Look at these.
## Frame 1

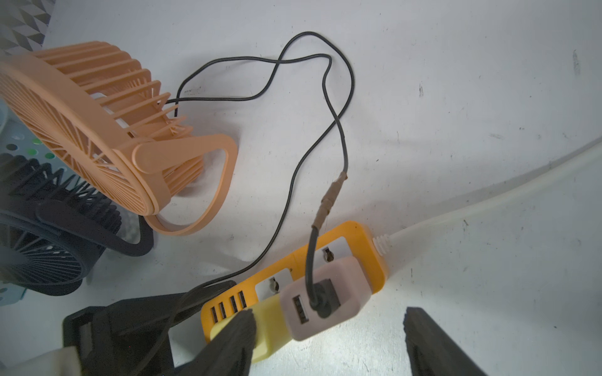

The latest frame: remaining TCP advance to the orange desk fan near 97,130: 7.5 centimeters
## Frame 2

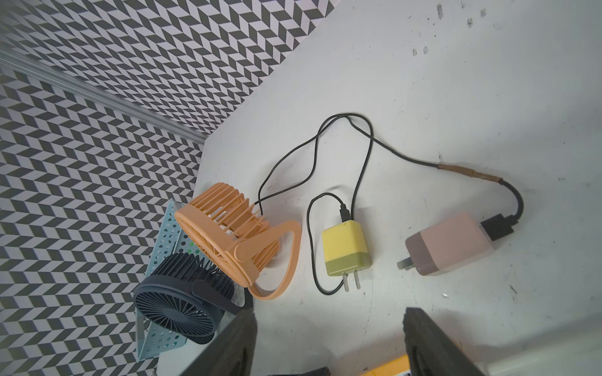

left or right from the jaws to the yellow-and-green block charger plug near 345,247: right
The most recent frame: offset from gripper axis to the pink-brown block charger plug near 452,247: 8.4 centimeters right and 0.0 centimeters up
